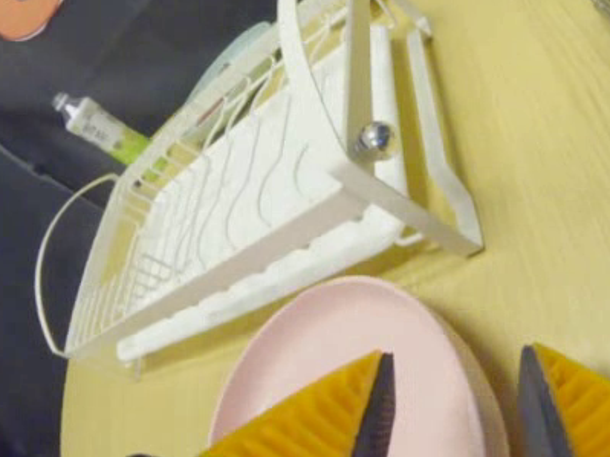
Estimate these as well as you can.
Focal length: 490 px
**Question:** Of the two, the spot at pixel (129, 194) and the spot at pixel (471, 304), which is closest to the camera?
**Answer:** the spot at pixel (471, 304)

